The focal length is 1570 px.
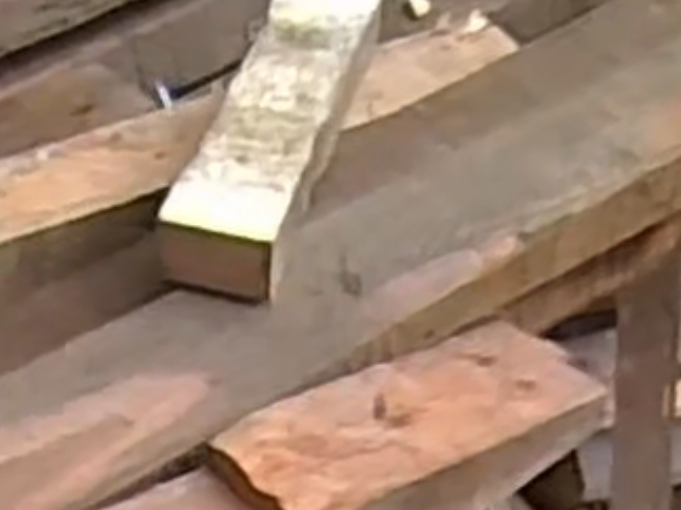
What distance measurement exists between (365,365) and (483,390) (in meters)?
0.048

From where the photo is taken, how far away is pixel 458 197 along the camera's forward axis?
0.650 metres

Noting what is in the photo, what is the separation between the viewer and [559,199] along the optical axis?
64.7cm

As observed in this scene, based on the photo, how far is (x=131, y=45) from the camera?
0.734m

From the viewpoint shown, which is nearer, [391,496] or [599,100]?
[391,496]

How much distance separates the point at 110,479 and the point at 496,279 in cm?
17.9

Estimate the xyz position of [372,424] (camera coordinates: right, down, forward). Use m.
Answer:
(0.012, 0.063, 0.585)

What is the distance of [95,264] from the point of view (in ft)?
2.085

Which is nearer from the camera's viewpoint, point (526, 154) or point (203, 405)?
point (203, 405)

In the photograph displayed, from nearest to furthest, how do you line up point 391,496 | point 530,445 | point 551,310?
point 391,496, point 530,445, point 551,310

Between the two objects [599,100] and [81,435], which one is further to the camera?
[599,100]

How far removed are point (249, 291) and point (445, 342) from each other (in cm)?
9.6

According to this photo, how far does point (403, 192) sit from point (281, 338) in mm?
93

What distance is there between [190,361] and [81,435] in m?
0.050

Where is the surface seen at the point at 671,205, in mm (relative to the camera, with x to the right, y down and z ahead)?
(142, -21, 690)

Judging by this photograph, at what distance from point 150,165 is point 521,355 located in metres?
0.171

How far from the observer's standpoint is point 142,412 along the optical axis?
583 mm

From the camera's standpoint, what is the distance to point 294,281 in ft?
1.991

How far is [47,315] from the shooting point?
63.0cm

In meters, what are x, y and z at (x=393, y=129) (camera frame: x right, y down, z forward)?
(0.023, -0.055, 0.702)

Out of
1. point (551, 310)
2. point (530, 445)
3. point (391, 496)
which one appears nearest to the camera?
point (391, 496)

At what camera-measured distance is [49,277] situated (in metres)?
0.625

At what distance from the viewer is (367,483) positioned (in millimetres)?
557
